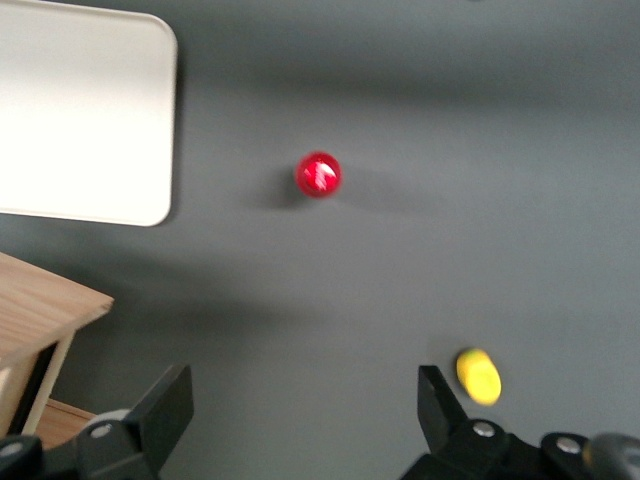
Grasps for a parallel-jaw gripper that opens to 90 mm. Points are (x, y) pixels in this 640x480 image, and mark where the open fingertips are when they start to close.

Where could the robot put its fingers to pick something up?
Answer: [[453, 382], [497, 366]]

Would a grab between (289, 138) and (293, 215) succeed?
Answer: No

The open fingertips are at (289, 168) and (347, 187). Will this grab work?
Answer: Yes

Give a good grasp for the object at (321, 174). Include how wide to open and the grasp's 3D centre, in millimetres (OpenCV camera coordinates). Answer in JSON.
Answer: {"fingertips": [[316, 207], [319, 142]], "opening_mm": 65, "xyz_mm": [-7, -66, 393]}

